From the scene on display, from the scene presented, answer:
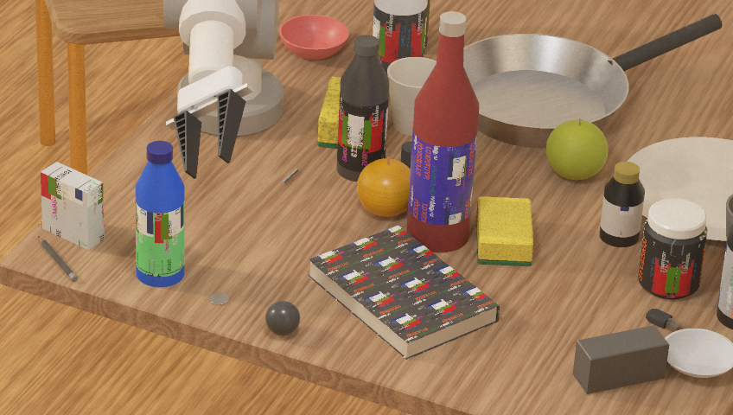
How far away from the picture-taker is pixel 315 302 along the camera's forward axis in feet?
9.465

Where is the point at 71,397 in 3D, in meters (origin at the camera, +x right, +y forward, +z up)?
(-0.468, 3.945, -0.301)

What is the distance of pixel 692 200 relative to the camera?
309.1 cm

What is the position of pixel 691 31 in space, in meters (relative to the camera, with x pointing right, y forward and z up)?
(0.434, 3.322, 0.235)

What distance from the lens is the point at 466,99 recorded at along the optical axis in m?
2.879

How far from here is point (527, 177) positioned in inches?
123.03

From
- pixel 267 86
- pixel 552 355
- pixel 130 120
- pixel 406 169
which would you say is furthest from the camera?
pixel 130 120

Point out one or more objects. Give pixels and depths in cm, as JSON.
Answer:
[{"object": "bottle", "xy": [443, 146], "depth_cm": 289.5}, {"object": "ball", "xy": [283, 318], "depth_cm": 280.3}]

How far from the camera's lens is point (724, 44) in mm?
3427

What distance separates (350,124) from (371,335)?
0.334m

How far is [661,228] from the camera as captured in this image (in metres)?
2.869

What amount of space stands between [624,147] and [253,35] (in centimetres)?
50.0

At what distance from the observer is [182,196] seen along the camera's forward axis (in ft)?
9.347

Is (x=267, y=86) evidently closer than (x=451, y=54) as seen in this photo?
No

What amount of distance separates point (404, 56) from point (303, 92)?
0.142 m

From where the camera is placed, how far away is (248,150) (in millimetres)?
3151

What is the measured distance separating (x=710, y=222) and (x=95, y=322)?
4.538 ft

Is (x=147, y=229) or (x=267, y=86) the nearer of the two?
(x=147, y=229)
